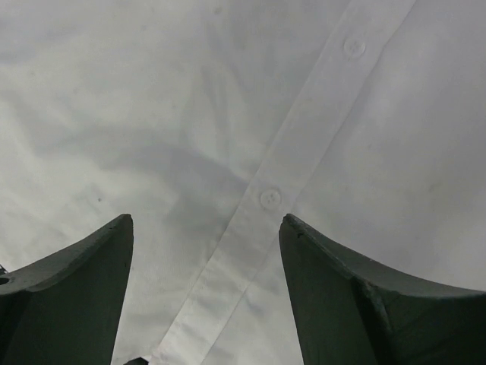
the button located at (x=269, y=198) left-right relation to gripper: right
